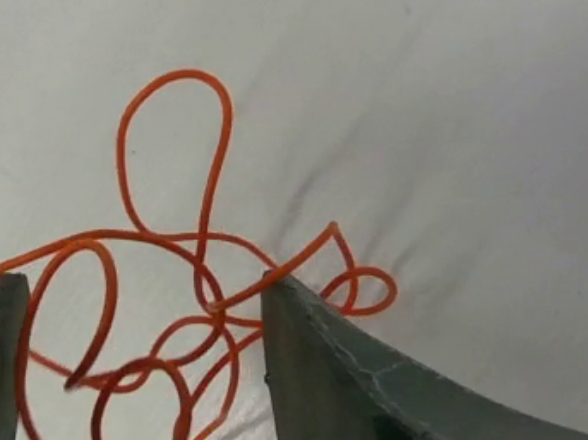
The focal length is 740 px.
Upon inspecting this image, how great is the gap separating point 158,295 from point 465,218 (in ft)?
0.27

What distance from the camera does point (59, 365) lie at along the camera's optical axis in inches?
8.44

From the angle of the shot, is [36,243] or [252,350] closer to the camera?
[252,350]

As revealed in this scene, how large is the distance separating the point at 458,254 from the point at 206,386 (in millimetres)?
72

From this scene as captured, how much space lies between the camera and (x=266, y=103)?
206mm

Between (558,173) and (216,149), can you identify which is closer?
(558,173)

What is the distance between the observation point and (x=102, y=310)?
212 mm

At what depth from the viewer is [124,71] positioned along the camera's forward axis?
8.87 inches

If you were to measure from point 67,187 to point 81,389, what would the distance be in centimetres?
6.2

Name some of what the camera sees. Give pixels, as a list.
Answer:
- small orange-red curly cable (179, 302)

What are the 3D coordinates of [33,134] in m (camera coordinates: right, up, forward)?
(-0.086, 0.028, 0.235)

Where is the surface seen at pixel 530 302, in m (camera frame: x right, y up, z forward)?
(0.050, -0.018, 0.174)

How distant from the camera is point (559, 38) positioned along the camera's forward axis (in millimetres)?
182

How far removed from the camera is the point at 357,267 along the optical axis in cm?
18.8

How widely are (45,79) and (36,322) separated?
8.1 cm

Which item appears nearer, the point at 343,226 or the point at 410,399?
the point at 410,399

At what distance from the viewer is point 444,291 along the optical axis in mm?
180

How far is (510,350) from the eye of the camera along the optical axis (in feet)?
0.57
